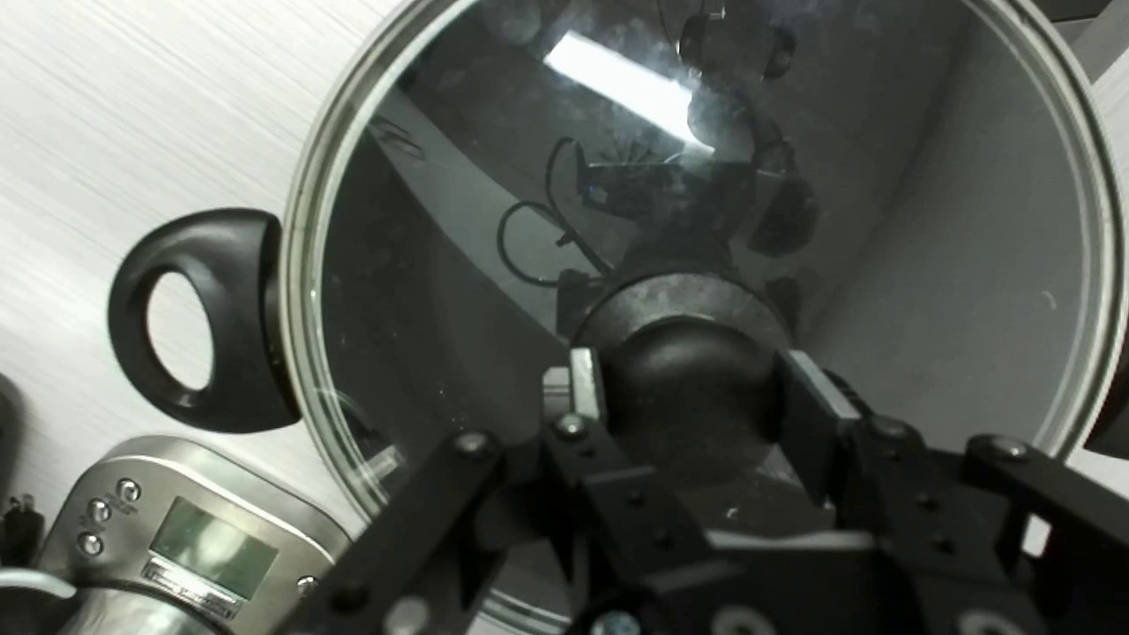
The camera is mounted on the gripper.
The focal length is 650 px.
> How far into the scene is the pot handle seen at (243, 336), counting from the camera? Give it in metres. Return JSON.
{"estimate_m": 0.210}
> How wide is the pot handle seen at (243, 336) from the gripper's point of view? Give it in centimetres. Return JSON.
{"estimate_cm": 5.9}
